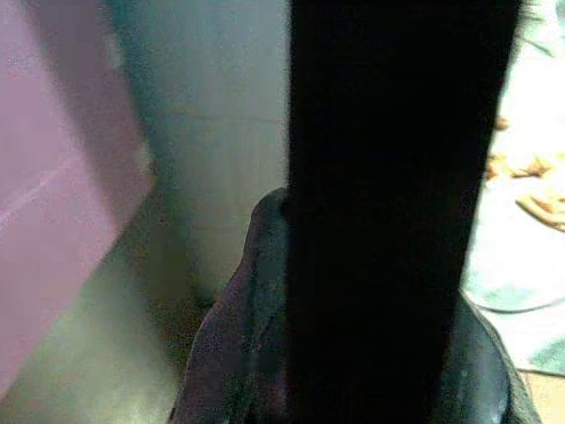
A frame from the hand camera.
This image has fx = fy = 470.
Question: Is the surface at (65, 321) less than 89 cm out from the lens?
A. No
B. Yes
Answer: B. Yes

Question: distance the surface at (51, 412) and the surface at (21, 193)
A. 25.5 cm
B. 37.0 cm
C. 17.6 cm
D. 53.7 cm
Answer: A. 25.5 cm

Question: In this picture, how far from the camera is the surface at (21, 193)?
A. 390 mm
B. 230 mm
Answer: A. 390 mm

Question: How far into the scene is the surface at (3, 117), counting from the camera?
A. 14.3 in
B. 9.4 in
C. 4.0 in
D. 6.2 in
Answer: A. 14.3 in

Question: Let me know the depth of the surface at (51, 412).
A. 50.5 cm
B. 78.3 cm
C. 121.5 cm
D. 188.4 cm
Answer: A. 50.5 cm

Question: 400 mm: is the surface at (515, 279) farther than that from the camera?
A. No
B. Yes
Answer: B. Yes

